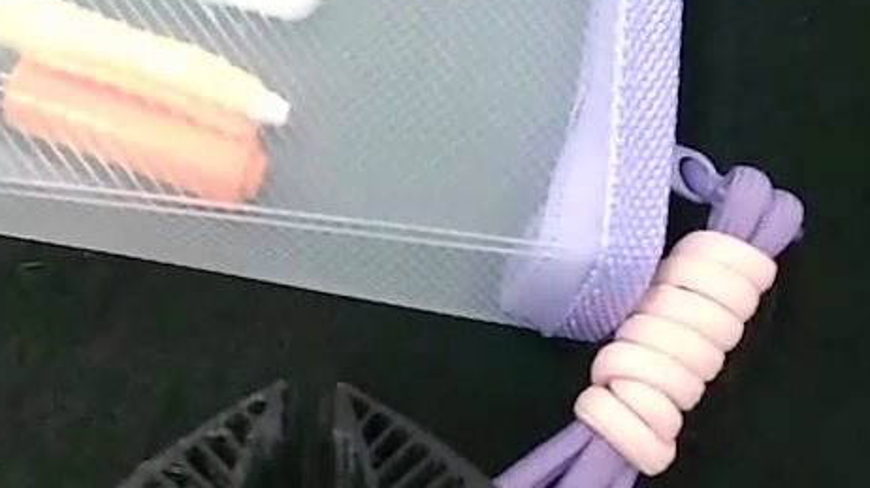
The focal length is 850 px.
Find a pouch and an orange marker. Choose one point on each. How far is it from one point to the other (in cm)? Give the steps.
Pouch: pixel (386, 63), depth ≈ 16.3 cm
Orange marker: pixel (132, 117), depth ≈ 15.7 cm
Difference across the image ≈ 4.8 cm
Depth difference = 16.3 - 15.7 = 0.6 cm
Straight-line distance = sqrt(difference across the image^2 + depth difference^2) = sqrt(4.8^2 + 0.6^2) = 4.8 cm
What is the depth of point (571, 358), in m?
0.156
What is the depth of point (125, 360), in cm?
15.3
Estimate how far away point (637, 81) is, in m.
0.155
